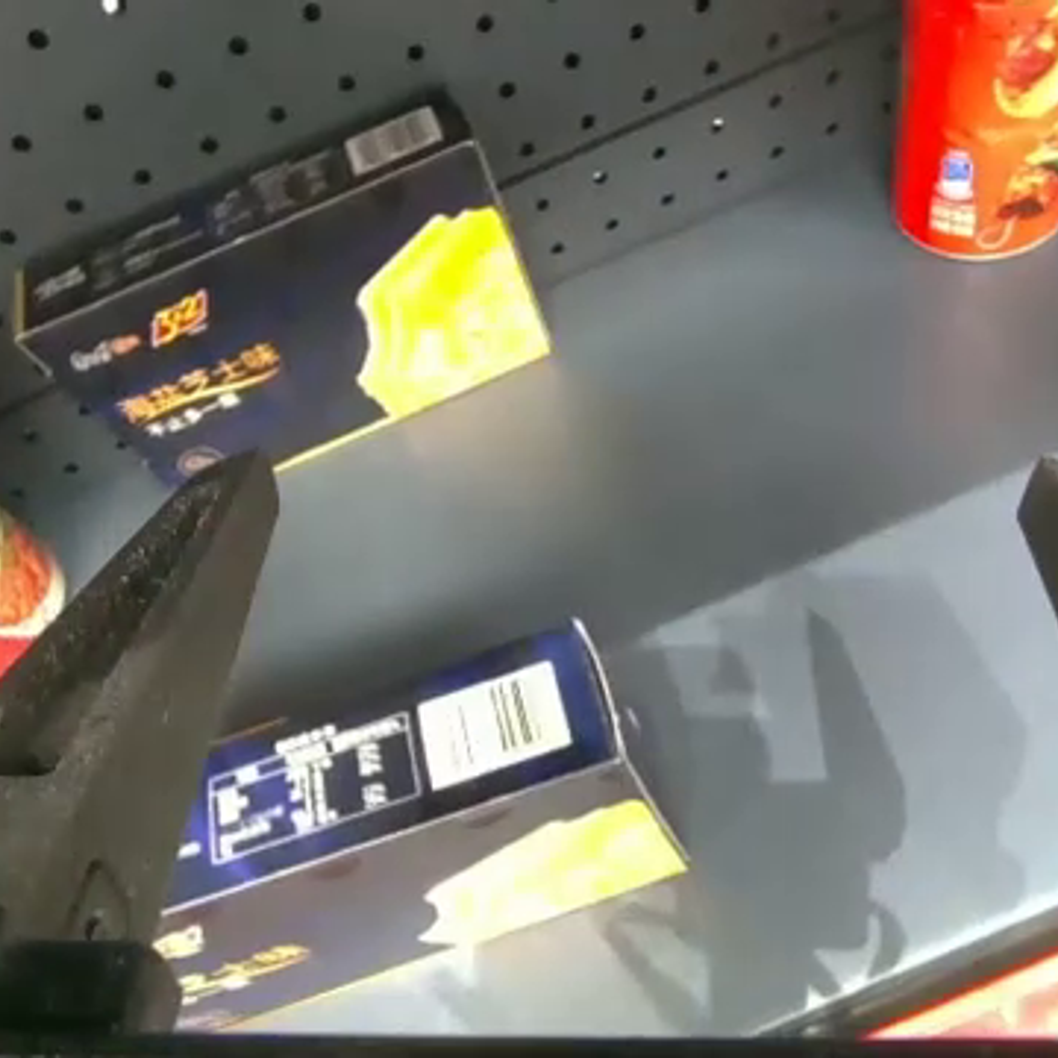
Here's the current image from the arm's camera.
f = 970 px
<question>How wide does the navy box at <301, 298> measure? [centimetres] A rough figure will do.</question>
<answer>About 10 centimetres</answer>
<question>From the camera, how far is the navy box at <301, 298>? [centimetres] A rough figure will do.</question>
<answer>About 33 centimetres</answer>
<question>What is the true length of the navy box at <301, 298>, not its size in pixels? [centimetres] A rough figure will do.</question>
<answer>About 16 centimetres</answer>
